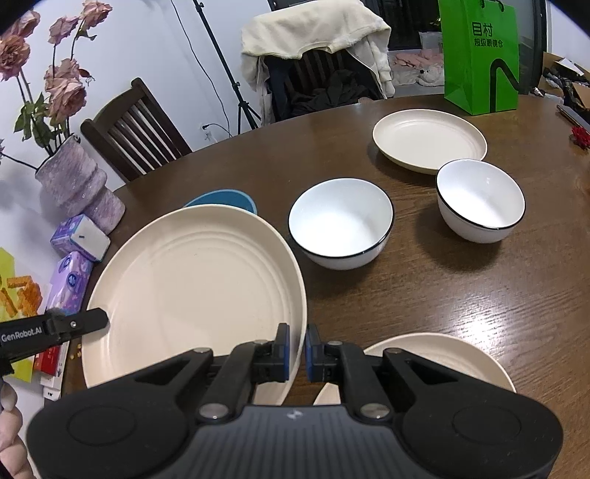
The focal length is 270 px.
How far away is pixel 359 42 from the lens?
900 mm

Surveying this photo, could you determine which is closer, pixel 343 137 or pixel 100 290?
pixel 100 290

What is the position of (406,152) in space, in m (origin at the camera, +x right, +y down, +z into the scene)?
(0.181, -0.187, 0.398)

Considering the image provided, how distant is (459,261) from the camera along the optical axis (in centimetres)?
28.3

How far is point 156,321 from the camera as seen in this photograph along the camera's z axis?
0.193 metres

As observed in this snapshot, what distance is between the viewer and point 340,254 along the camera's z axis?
32.2cm

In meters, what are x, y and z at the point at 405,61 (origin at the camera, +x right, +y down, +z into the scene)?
(1.243, -2.325, 2.271)

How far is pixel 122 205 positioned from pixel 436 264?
2.196 ft

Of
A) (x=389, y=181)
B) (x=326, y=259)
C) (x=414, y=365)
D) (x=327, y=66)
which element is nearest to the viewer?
(x=414, y=365)

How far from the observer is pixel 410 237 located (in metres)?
0.321

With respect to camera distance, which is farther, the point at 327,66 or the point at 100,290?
the point at 327,66

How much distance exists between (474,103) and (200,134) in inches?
55.62

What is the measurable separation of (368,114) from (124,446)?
0.626m

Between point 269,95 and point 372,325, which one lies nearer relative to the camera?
point 372,325

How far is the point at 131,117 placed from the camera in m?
0.766

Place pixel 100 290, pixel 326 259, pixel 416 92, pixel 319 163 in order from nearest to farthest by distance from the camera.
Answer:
pixel 100 290 < pixel 326 259 < pixel 319 163 < pixel 416 92

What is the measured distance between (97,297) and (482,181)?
1.461ft

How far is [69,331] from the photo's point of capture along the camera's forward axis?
0.506ft

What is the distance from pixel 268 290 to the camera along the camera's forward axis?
0.592 feet

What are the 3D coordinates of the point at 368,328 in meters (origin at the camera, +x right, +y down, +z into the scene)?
(0.076, 0.064, 0.276)

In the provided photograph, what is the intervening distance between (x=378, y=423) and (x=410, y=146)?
460 millimetres

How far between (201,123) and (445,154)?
1452 millimetres

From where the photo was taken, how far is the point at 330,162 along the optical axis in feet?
1.451
